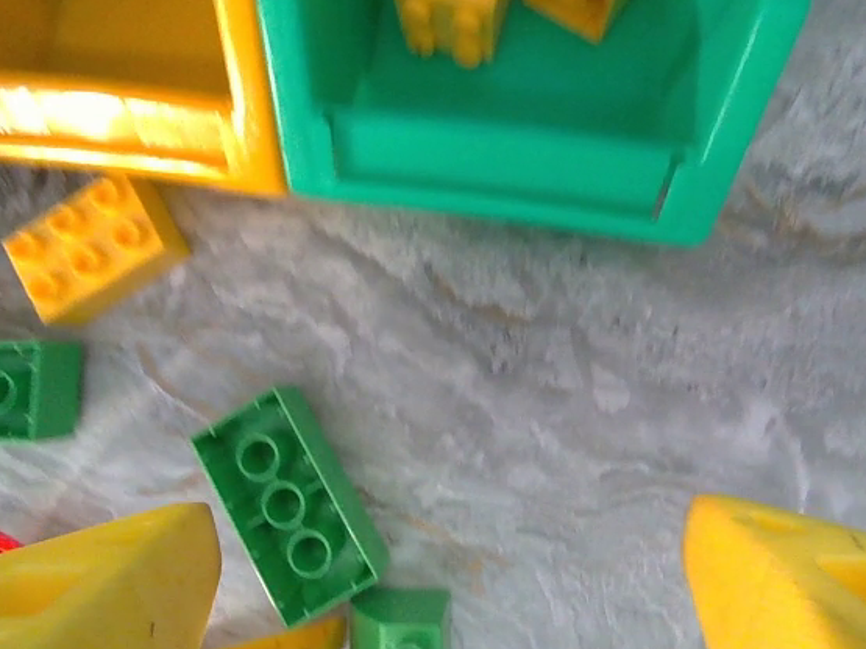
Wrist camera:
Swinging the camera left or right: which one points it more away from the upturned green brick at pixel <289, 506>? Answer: right
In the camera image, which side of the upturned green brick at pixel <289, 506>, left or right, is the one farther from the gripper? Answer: left
